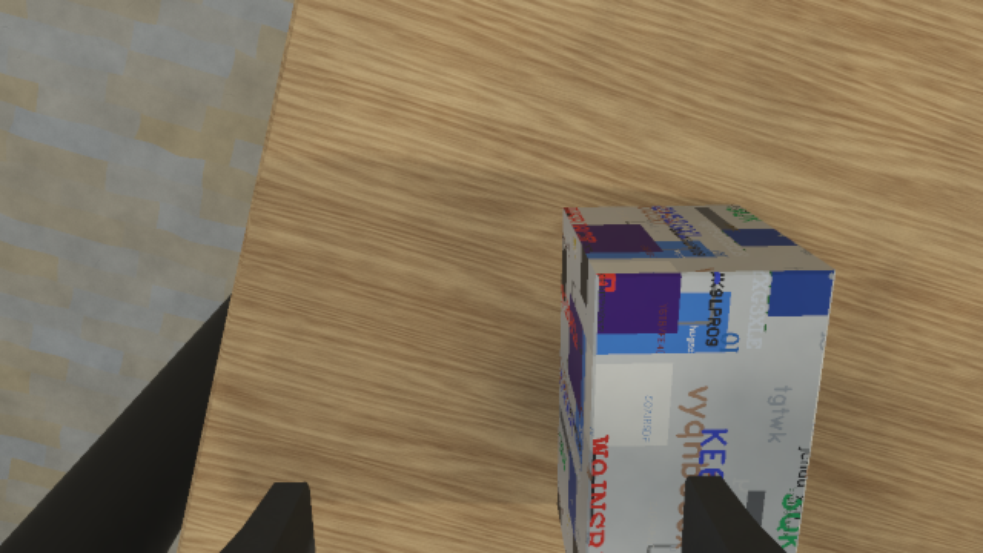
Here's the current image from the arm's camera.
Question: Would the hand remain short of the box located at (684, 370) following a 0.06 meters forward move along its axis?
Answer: Yep

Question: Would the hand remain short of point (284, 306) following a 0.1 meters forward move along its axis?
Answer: Yep

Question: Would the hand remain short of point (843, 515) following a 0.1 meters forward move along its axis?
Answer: Yep

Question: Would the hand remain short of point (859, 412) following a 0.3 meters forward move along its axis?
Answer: Nope

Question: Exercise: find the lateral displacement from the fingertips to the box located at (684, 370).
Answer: Right 52 millimeters

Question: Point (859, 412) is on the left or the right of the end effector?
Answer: Right

